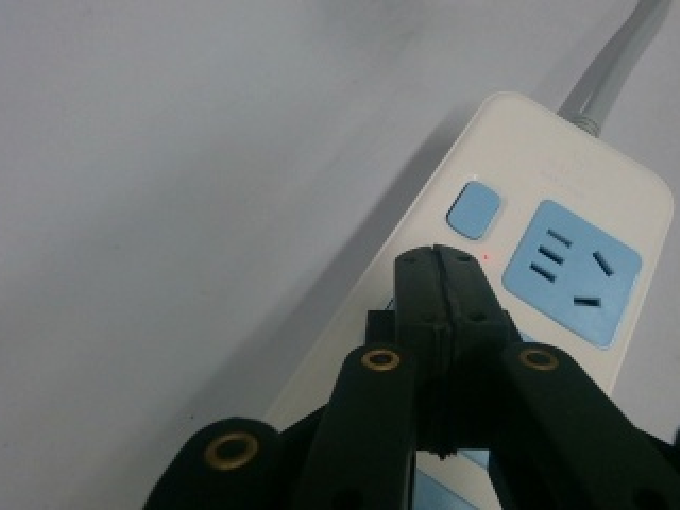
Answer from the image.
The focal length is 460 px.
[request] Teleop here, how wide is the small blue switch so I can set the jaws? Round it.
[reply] around 1 centimeter
